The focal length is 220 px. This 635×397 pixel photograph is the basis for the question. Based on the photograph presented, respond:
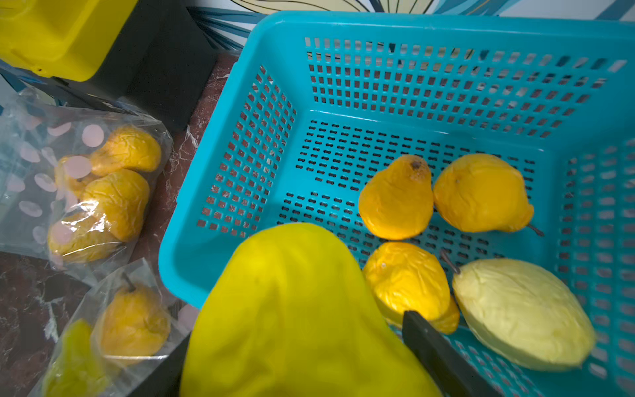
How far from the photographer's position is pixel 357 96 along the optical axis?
26.0 centimetres

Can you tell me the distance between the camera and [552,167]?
222 millimetres

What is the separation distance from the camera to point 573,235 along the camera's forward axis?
189mm

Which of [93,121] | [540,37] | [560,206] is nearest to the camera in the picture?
[540,37]

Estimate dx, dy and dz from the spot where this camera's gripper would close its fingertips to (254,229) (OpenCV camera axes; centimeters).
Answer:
(-6.8, -1.3, 17.0)

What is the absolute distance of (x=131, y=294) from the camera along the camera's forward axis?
248 millimetres

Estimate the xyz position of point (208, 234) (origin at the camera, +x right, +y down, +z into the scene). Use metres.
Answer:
(-0.098, 0.034, 0.212)

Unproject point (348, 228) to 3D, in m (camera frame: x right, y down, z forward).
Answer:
(0.041, 0.035, 0.255)

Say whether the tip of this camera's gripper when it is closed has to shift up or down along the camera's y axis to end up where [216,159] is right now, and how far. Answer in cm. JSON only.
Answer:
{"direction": "up", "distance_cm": 8.2}

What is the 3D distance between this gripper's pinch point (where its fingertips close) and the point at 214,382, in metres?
0.045

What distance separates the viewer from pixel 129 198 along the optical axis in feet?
0.960

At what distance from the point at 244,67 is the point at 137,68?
0.476ft

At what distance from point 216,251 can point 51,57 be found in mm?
227

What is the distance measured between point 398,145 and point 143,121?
34.6cm

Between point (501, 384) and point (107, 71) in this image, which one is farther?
point (107, 71)

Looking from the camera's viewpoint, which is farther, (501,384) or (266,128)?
(266,128)

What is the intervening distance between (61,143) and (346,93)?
1.158 ft

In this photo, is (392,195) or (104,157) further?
(104,157)

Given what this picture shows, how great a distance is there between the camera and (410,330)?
77 mm

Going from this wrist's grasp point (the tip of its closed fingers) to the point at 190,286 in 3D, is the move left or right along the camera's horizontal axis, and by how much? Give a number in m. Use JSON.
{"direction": "left", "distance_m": 0.095}

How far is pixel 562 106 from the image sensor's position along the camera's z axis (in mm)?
193

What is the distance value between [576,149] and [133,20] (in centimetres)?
46.2

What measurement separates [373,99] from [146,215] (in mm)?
348

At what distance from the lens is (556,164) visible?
0.724 ft

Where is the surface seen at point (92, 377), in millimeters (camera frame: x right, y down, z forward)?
(-218, 170, 222)

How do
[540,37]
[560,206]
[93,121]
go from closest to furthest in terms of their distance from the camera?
[540,37] < [560,206] < [93,121]

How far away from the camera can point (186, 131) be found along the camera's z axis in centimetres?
35.5
